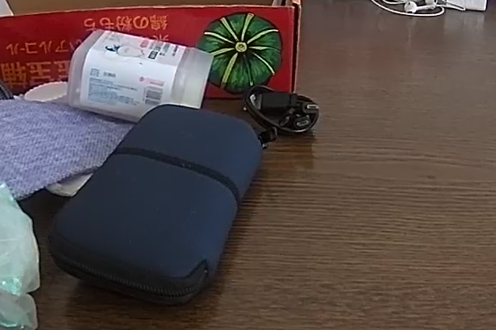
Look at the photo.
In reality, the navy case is 67 millimetres wide.
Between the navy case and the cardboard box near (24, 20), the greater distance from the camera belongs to the cardboard box.
